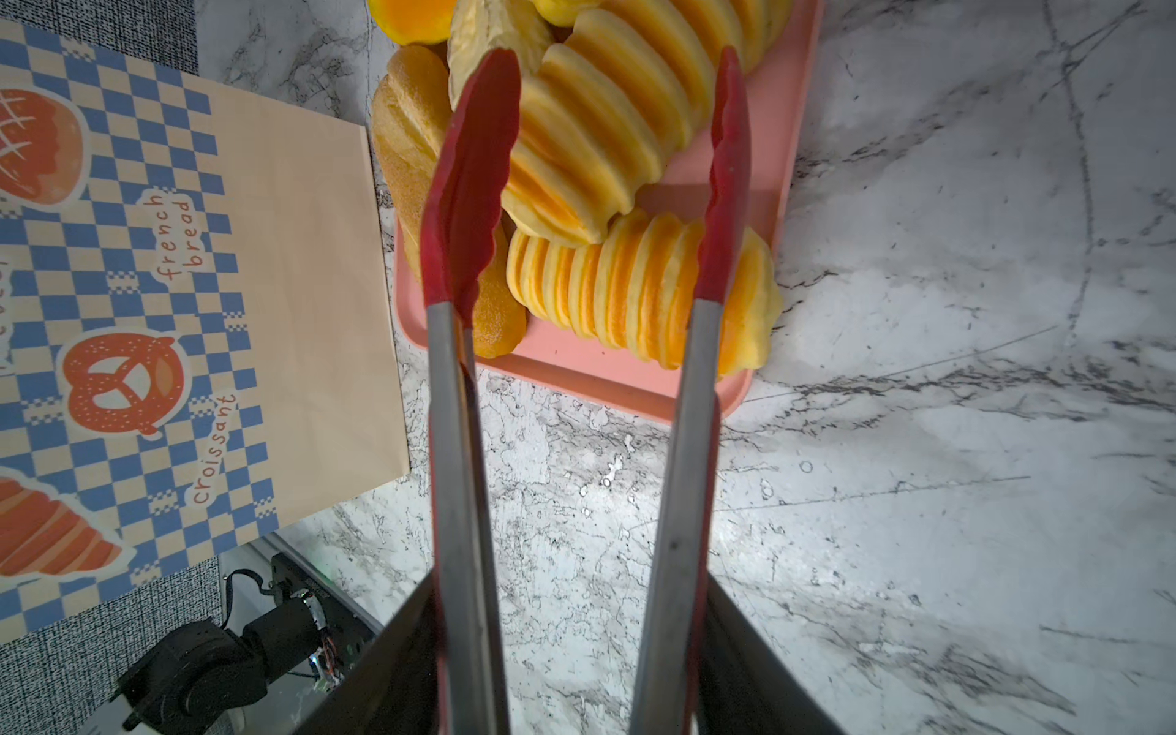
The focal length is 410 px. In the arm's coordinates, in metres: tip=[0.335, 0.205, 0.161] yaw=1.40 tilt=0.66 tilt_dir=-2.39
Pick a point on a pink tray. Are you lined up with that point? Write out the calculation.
Pink tray: pixel (569, 363)
Spot straight below the gripper: (566, 588)
Offset right in the image ≈ -0.088 m
Offset up in the image ≈ 0.029 m
Image right, in the arm's axes = (cos(yaw), sin(yaw)) = (cos(1.40), sin(1.40)) = (0.170, 0.985)
Image up, in the arm's axes = (-sin(yaw), cos(yaw)) = (-0.985, 0.170)
Move = offset right × image right + offset up × image up = -0.088 × (0.170, 0.985) + 0.029 × (-0.985, 0.170) = (-0.044, -0.082) m
Goal = tip + move = (0.335, 0.205) + (-0.044, -0.082) = (0.291, 0.123) m
Length of the move = √((-0.044)² + (-0.082)²) = 0.093 m
Lined up (within 0.02 m)? 0.093 ≥ 0.02, so no
